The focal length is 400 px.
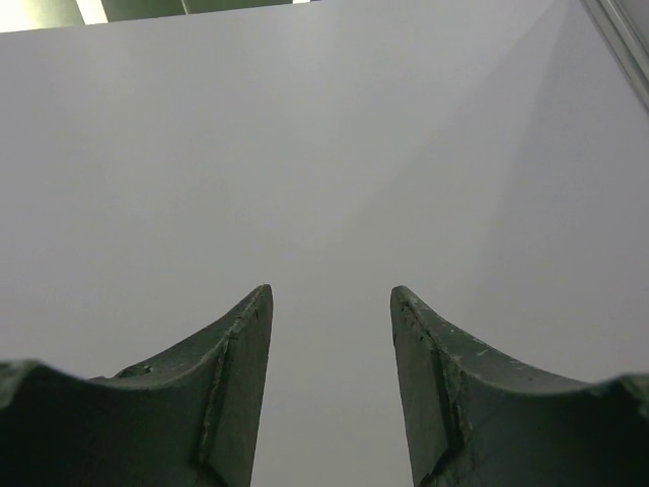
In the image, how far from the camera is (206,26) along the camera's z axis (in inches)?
19.37

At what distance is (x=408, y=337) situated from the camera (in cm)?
11.4

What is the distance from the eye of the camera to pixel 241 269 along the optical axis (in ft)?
1.36

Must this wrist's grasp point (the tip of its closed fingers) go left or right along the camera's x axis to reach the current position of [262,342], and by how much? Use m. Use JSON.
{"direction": "left", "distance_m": 0.023}

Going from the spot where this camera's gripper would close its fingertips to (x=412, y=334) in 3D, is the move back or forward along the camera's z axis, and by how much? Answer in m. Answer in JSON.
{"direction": "back", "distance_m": 0.042}

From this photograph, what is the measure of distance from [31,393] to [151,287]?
0.38 metres

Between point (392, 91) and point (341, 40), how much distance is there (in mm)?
100

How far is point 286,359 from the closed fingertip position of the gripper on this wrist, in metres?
0.28

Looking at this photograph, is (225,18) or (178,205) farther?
(225,18)

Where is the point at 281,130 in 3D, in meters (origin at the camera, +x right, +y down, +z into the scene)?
(-0.058, -0.136, 0.473)

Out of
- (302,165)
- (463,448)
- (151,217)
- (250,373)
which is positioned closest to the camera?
(463,448)

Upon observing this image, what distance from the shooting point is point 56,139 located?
40.6 centimetres

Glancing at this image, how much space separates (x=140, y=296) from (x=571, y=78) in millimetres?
686

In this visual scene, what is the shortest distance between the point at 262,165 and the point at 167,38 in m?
0.20

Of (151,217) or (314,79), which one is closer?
(151,217)

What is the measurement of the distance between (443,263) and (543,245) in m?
0.15

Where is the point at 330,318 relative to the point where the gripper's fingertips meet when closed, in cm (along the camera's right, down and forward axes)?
(-0.1, 6.0, 27.6)

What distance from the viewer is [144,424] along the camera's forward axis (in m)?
0.05

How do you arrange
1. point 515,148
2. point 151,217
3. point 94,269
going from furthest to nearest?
point 515,148 → point 151,217 → point 94,269

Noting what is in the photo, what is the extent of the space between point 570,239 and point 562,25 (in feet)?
1.23

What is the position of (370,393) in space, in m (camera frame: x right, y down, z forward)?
(0.043, 0.156, 0.414)

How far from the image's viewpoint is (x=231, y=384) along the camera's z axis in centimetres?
9.1

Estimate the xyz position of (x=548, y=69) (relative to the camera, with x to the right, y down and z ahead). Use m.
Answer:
(0.340, -0.271, 0.610)

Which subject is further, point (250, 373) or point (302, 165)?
point (302, 165)

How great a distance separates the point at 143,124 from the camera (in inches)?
17.11

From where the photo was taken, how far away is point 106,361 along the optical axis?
1.184 ft

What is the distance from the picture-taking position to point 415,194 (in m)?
0.49
